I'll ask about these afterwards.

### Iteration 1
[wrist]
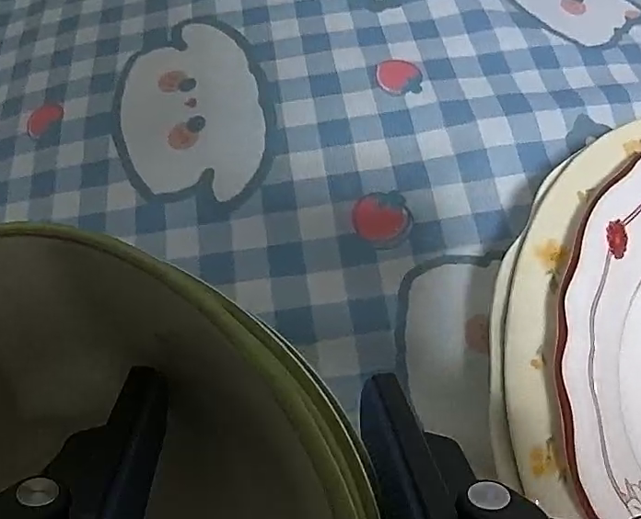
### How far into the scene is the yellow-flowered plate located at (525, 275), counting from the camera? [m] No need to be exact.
0.18 m


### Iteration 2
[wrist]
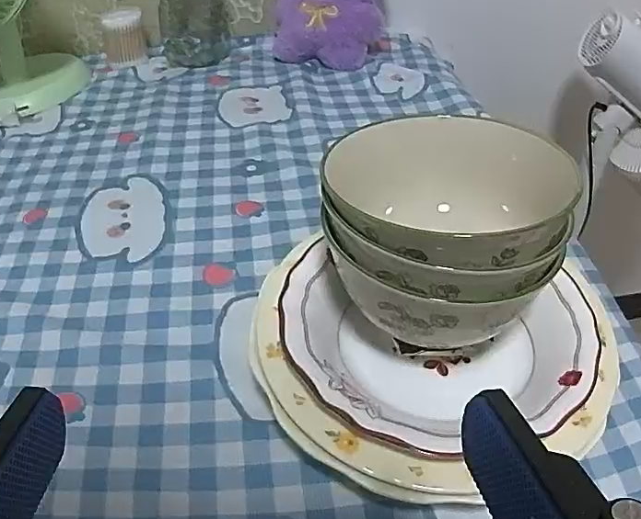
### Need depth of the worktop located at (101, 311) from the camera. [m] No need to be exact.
0.36 m

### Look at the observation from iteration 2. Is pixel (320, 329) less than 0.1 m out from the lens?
nope

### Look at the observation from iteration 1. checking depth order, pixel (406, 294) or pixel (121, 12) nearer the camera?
pixel (406, 294)

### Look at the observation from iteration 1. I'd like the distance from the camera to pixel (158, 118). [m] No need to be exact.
0.27 m

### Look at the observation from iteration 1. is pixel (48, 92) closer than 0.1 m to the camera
nope

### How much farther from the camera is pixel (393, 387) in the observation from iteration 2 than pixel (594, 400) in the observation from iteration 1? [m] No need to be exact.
0.14 m

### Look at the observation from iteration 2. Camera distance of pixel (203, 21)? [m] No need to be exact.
0.64 m

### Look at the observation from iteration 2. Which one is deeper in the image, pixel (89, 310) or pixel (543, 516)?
pixel (89, 310)

